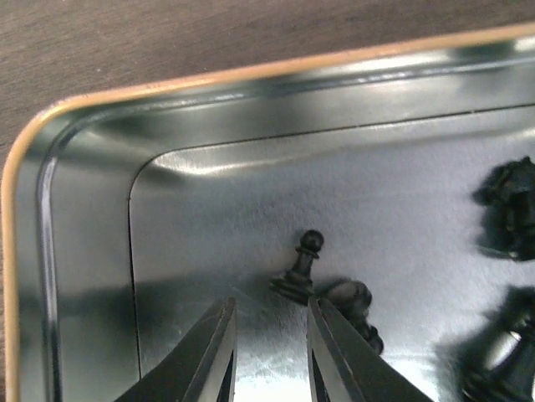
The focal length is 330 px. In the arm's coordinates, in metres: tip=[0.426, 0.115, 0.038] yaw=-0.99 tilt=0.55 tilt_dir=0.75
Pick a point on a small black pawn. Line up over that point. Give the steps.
Small black pawn: pixel (292, 284)
Spot straight below the gripper: (276, 305)
Error right in the image ≈ 0.005 m
Error up in the image ≈ 0.008 m
Image right, in the arm's axes = (cos(yaw), sin(yaw)) = (cos(-0.99), sin(-0.99)) = (0.549, -0.836)
Image up, in the arm's axes = (-sin(yaw), cos(yaw)) = (0.836, 0.549)
Move = error right * image right + error up * image up = 0.005 * (0.549, -0.836) + 0.008 * (0.836, 0.549) = (0.009, 0.000) m
Goal = tip + move = (0.426, 0.115) + (0.009, 0.000) = (0.435, 0.115) m
Length of the move = sqrt(0.009^2 + 0.000^2) = 0.009 m
Lined up to begin with (within 0.02 m)? 0.009 < 0.02, so yes
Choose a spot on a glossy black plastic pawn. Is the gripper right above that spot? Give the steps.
Glossy black plastic pawn: pixel (349, 296)
Spot straight below the gripper: (276, 305)
Error right in the image ≈ 0.025 m
Error up in the image ≈ 0.005 m
Image right, in the arm's axes = (cos(yaw), sin(yaw)) = (cos(-0.99), sin(-0.99)) = (0.549, -0.836)
Image up, in the arm's axes = (-sin(yaw), cos(yaw)) = (0.836, 0.549)
Move = error right * image right + error up * image up = 0.025 * (0.549, -0.836) + 0.005 * (0.836, 0.549) = (0.018, -0.018) m
Goal = tip + move = (0.426, 0.115) + (0.018, -0.018) = (0.444, 0.097) m
Length of the move = sqrt(0.018^2 + (-0.018)^2) = 0.025 m
Lined up (within 0.02 m)? 0.025 >= 0.02, so no
